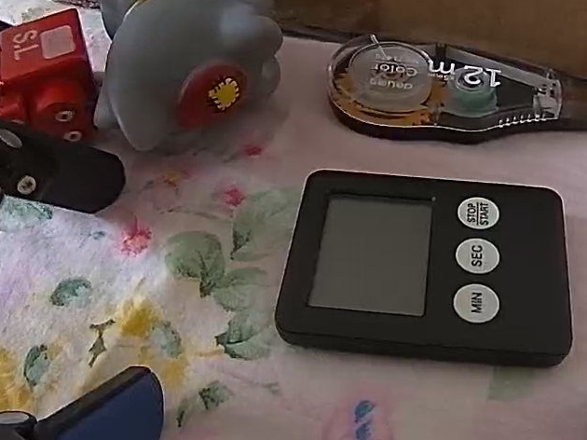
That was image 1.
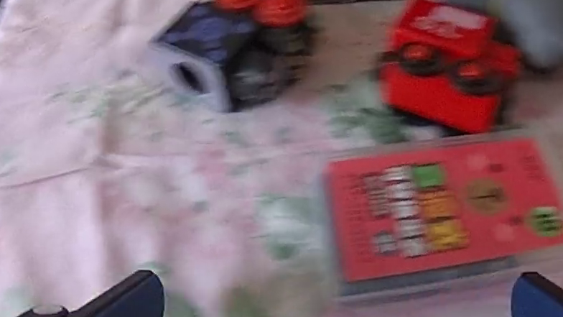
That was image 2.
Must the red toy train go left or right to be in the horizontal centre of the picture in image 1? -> Right
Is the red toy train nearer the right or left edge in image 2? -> Right
